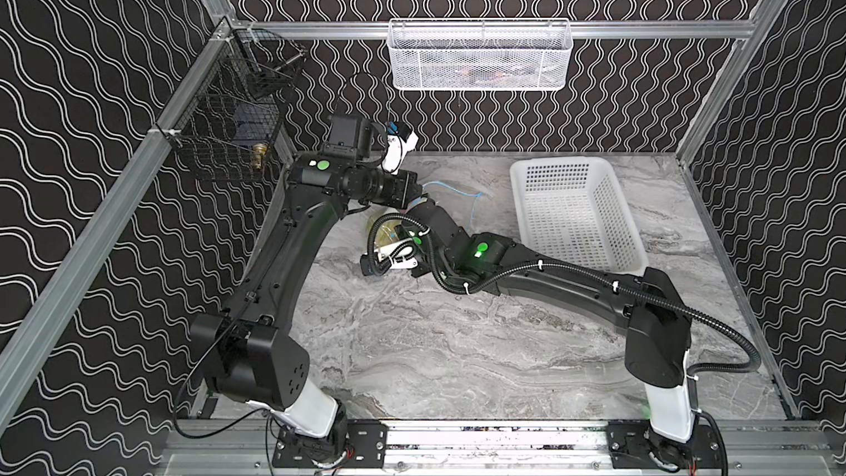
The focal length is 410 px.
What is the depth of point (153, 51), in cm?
72.4
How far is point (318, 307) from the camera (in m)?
0.93
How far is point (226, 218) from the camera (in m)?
0.96
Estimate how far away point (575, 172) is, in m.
1.09
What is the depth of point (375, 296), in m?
0.95
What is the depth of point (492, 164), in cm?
121.8
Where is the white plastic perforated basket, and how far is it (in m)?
(573, 211), 1.096 m
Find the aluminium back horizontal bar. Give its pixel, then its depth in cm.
(239, 28), 92.5 cm
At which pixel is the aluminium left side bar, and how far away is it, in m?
(138, 165), 0.666 m
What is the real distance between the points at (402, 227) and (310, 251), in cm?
14.5
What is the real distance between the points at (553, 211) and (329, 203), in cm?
69.8
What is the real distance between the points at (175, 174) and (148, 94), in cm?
15.0
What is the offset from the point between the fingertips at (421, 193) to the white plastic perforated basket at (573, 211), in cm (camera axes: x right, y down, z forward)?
36.9, 4.3, 30.2
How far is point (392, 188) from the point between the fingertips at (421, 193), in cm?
11.0
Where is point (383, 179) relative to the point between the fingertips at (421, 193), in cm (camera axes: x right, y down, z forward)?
-4.9, -2.0, -11.7
